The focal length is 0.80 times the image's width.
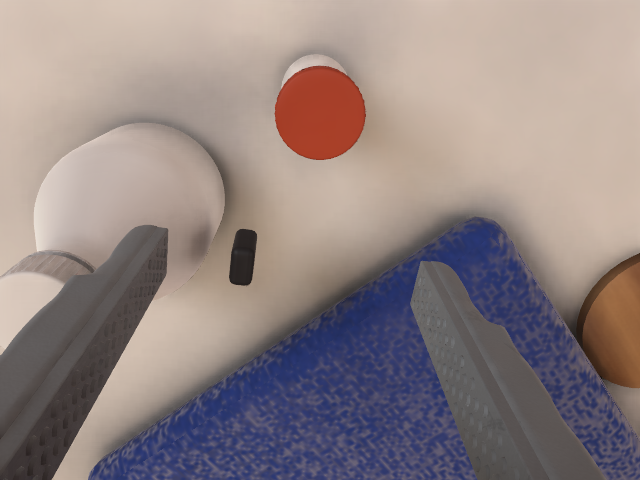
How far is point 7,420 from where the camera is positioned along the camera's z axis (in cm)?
8.0

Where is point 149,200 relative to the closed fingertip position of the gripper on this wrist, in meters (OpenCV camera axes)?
(-0.062, -0.025, 0.044)

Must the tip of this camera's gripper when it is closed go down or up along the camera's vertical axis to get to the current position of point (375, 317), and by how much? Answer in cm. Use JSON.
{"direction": "down", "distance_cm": 3.5}

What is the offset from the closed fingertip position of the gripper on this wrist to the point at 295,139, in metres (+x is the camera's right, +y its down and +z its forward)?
(-0.001, -0.047, 0.025)

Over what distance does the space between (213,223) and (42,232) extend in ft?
0.252

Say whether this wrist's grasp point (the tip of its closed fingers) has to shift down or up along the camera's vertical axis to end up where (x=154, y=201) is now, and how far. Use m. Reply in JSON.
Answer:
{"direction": "up", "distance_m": 0.025}

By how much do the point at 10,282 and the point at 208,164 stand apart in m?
0.129

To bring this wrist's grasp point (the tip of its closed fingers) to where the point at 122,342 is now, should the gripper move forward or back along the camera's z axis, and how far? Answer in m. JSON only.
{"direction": "back", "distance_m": 0.045}

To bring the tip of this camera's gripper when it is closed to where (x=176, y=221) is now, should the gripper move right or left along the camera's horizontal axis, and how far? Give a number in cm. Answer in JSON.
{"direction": "left", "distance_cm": 5.3}

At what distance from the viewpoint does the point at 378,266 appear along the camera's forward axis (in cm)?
31.4

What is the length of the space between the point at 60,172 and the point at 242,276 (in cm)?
8.8

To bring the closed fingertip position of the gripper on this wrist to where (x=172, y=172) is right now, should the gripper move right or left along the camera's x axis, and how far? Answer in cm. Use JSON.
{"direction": "left", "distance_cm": 5.6}

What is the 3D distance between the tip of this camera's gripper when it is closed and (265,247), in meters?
0.141

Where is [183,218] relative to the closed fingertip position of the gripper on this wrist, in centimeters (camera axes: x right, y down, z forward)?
(-5.1, -1.8, 5.6)

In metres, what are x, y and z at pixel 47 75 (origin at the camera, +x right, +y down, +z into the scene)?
(-0.142, -0.085, 0.267)

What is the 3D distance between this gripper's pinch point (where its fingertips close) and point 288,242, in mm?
139

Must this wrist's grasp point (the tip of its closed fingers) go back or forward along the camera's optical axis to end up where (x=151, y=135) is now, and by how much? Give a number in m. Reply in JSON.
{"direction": "forward", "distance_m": 0.079}

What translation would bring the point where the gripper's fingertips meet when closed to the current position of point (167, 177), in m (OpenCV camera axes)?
(-0.058, -0.036, 0.055)

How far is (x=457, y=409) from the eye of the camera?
0.397 ft

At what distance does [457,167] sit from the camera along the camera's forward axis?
0.291 metres
